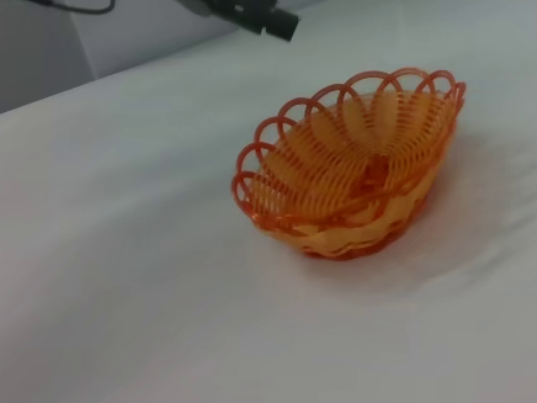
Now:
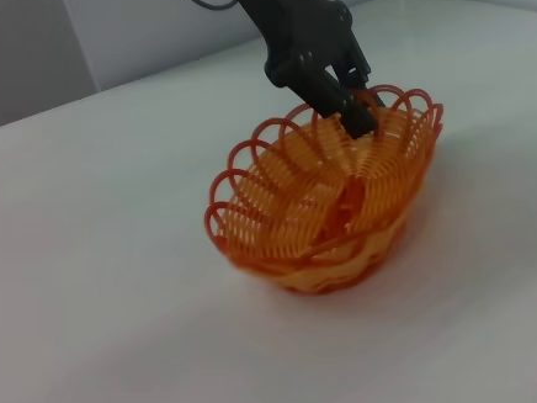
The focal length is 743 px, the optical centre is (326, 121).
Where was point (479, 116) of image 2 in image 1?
[483, 94]
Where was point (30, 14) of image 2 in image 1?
[28, 3]
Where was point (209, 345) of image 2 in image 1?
[239, 311]
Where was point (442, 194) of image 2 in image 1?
[453, 166]
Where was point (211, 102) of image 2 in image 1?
[215, 87]
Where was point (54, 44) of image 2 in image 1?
[54, 33]
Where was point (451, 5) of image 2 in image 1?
out of view
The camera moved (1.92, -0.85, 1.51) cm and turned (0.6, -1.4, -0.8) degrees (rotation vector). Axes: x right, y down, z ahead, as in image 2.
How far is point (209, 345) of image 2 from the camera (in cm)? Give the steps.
Match in image 1: (239, 311)
Lens distortion: small
With the camera's turn undone = (239, 311) rotated by (-0.6, 1.4, 0.8) degrees = (254, 318)
Parallax in x = 254 - 209 = 45 px
Pixels from centre = 254 - 326 = -72 px
Depth = (focal length × move right - pixels from centre × move ahead) / parallax = (743 × 1.92 - (-72) × 1.51) / 45 = (1426.56 - (-108.72)) / 45 = 1535.28 / 45 = 34.1 cm
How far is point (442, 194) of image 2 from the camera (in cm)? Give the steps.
Match in image 1: (453, 166)
Lens distortion: small
With the camera's turn undone = (453, 166) rotated by (-0.6, 1.4, 0.8) degrees = (471, 176)
Parallax in x = 471 - 442 = 29 px
Pixels from centre = 471 - 326 = 145 px
Depth = (focal length × move right - pixels from centre × move ahead) / parallax = (743 × 1.92 - 145 × 1.51) / 29 = (1426.56 - 218.95) / 29 = 1207.61 / 29 = 41.6 cm
